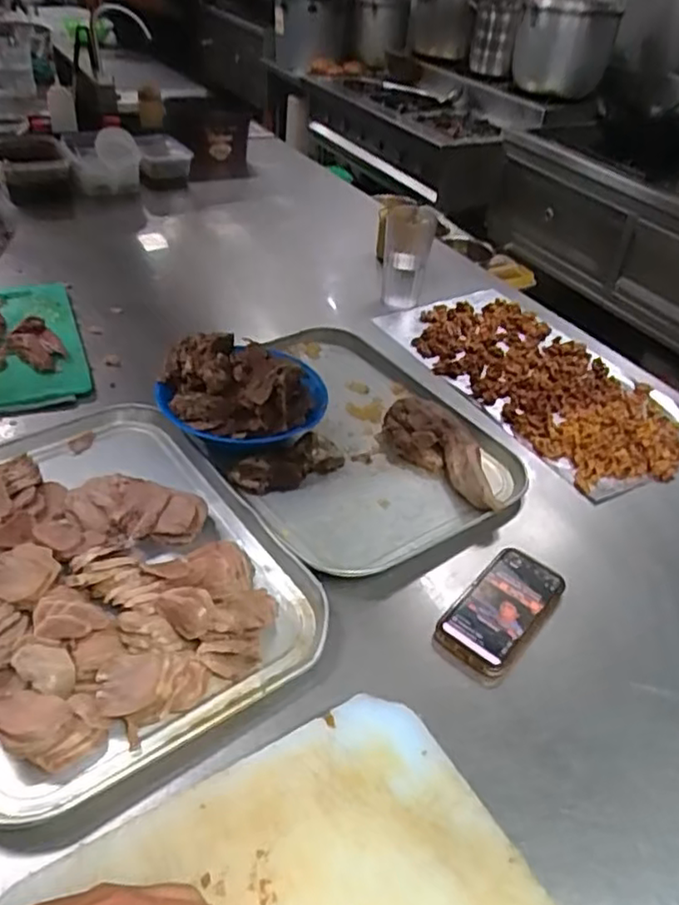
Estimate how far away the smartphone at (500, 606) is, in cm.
70.9
